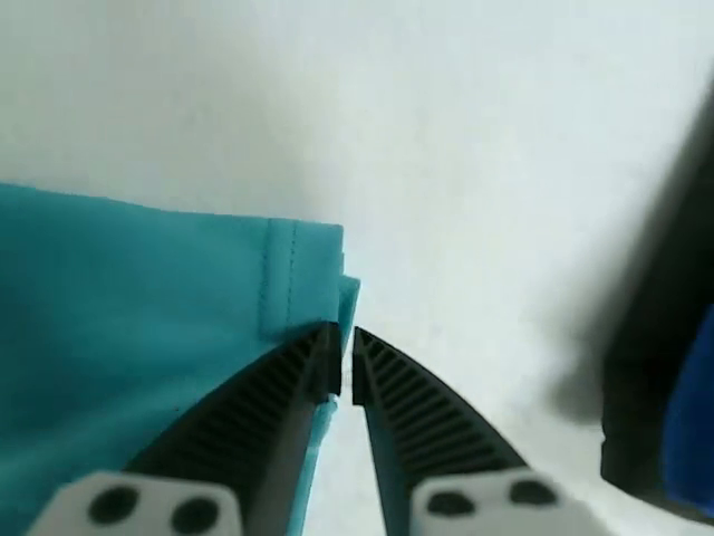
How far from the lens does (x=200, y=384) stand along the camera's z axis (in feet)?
0.486

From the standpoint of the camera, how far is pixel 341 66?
0.143 metres

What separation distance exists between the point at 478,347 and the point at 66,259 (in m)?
0.125

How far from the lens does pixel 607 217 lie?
0.504 feet

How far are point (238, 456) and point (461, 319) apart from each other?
93mm

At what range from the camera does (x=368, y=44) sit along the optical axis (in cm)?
14.2

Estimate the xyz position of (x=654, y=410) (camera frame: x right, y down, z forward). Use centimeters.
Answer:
(8.2, 4.1, 14.6)

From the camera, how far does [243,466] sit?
85 mm

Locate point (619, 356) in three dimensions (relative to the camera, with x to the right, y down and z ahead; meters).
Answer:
(0.079, 0.028, 0.160)

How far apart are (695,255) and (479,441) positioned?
0.103 meters

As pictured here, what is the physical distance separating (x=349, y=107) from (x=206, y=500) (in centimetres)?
11.0

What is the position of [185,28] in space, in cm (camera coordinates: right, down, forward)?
(-5.2, -6.7, 14.1)

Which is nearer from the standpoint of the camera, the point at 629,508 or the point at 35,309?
the point at 35,309

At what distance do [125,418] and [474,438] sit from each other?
0.359ft

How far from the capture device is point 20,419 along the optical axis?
5.93 inches

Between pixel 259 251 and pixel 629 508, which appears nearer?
pixel 259 251

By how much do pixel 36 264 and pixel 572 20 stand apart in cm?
16.3

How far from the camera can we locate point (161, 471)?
8.3 centimetres

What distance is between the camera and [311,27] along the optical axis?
0.141m

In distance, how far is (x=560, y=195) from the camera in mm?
152
